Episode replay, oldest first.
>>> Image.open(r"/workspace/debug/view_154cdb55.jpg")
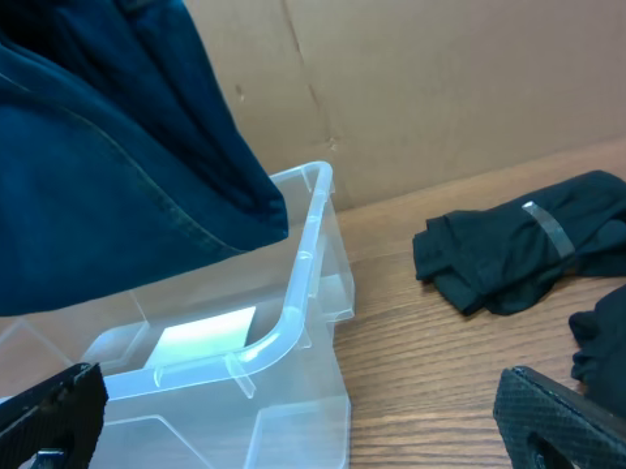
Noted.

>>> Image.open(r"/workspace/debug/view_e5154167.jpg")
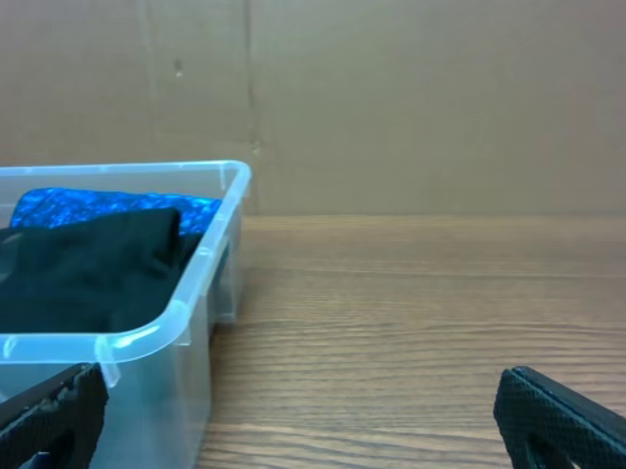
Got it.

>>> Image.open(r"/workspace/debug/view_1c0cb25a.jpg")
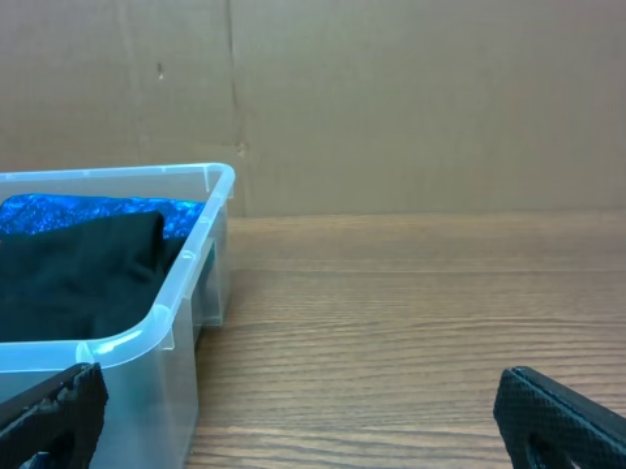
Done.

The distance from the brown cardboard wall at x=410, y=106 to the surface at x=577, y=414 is 21.8 in.
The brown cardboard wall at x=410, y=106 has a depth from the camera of 22.8 in.
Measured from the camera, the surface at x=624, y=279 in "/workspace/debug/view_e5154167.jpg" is 18.2 in away.
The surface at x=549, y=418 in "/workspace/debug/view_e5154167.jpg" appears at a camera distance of 3.0 in.
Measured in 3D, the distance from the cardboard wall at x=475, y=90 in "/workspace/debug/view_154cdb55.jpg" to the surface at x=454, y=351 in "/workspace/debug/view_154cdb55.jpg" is 14.4 in.
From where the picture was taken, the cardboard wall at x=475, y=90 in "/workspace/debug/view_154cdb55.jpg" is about 21.7 in away.
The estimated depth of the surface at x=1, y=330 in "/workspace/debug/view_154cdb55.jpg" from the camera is 17.2 in.
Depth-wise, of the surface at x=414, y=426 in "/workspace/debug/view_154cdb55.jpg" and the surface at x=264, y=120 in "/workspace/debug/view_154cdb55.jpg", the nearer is the surface at x=414, y=426 in "/workspace/debug/view_154cdb55.jpg".
